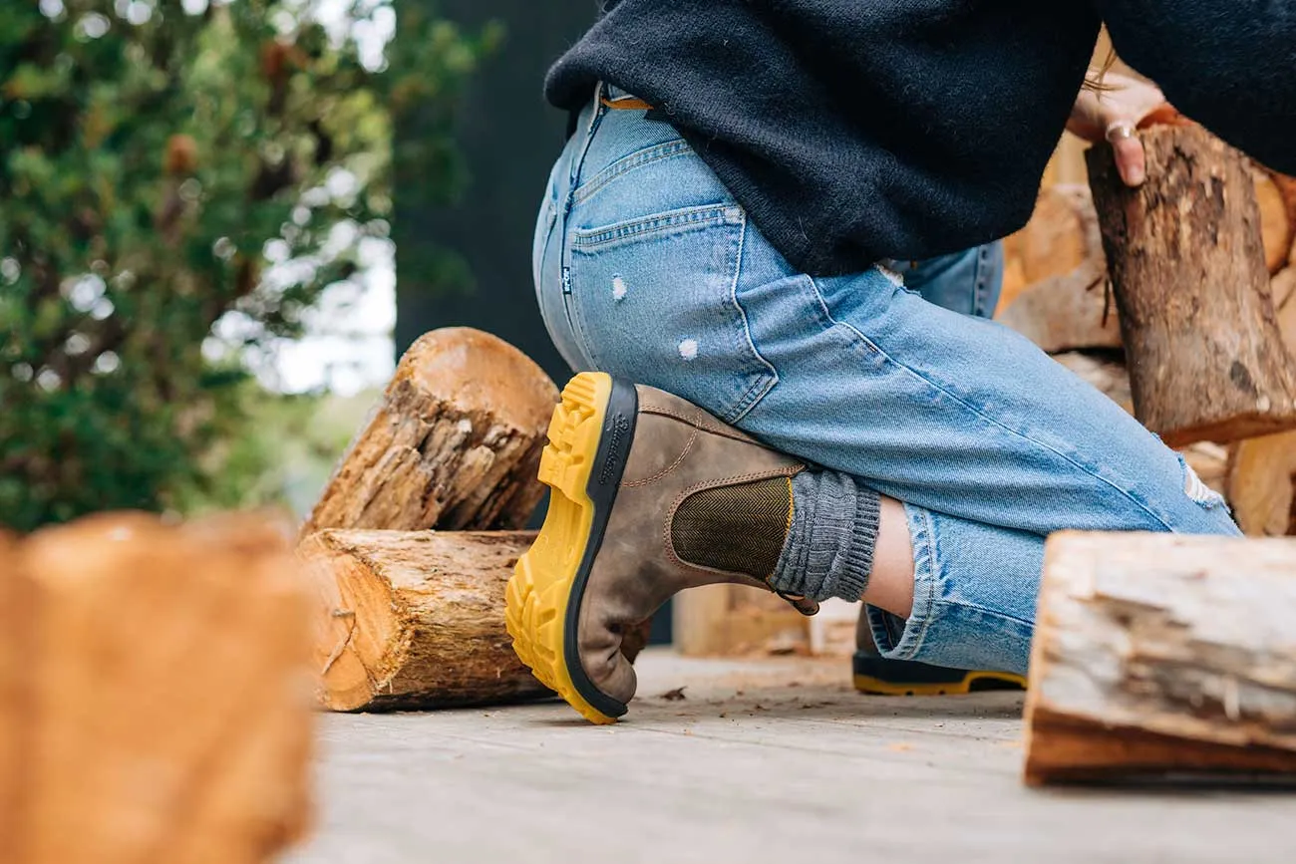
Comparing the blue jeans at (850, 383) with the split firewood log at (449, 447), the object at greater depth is the split firewood log.
